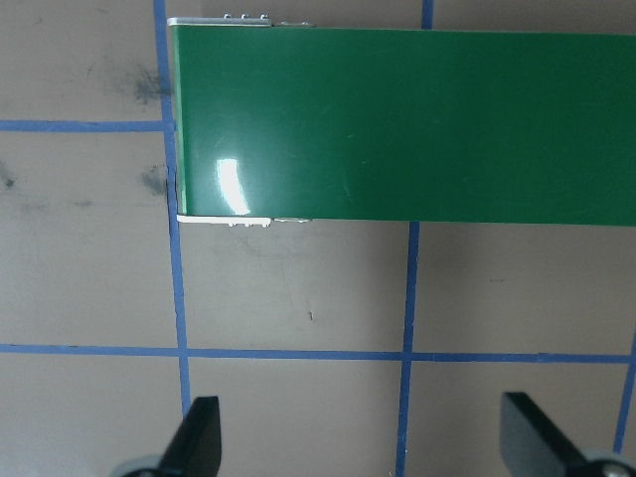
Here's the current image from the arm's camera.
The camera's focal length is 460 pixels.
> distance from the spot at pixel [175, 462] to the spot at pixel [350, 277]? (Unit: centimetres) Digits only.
36.7
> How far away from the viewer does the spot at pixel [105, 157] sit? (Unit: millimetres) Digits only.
448
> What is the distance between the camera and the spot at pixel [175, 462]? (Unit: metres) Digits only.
0.109
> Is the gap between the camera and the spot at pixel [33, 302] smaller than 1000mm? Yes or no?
Yes
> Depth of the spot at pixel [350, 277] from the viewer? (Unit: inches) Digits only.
18.5
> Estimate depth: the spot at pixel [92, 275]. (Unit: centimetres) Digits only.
47.7
